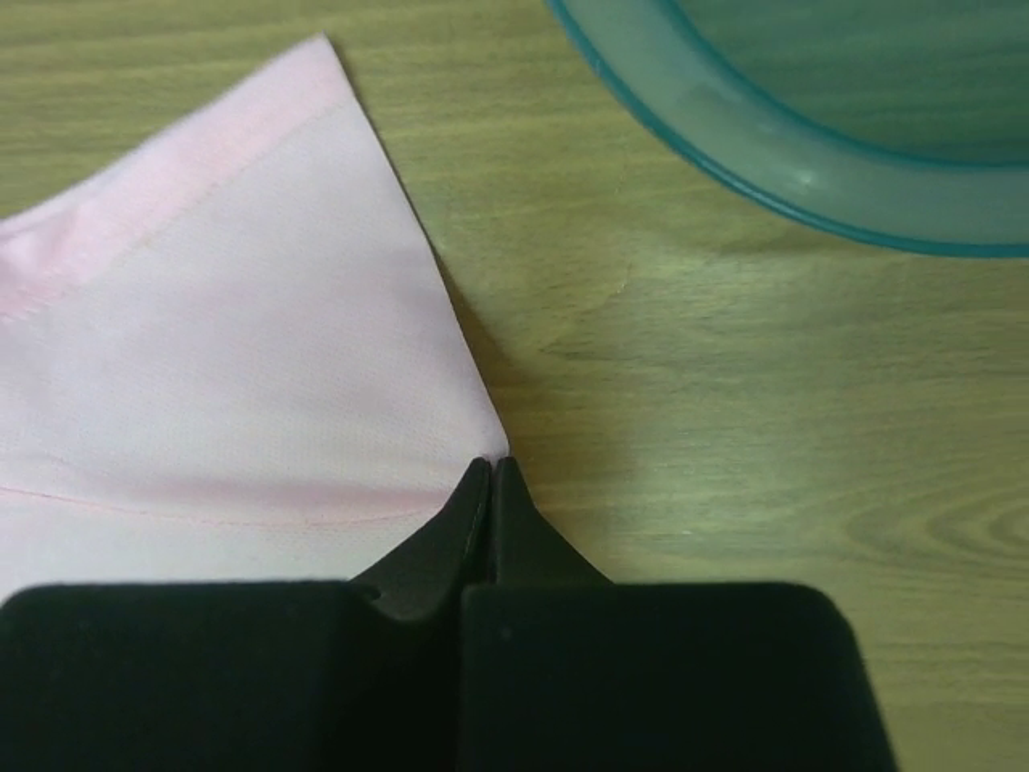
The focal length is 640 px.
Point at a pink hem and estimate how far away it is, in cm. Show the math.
Position in the image: (61, 242)
Endpoints: (143, 144), (182, 210)
Size in pixels = sqrt((182 - 143)**2 + (210 - 144)**2) = 77 px
Physical size ~ 2.0 cm
Depth = focal length * physical size / size in pixels = 640 * 2.0 / 77 = 16.6 cm
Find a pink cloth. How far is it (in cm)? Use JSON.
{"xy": [245, 394], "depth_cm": 18.4}
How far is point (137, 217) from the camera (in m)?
0.17
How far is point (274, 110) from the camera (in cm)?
16.6
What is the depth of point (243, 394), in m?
0.18
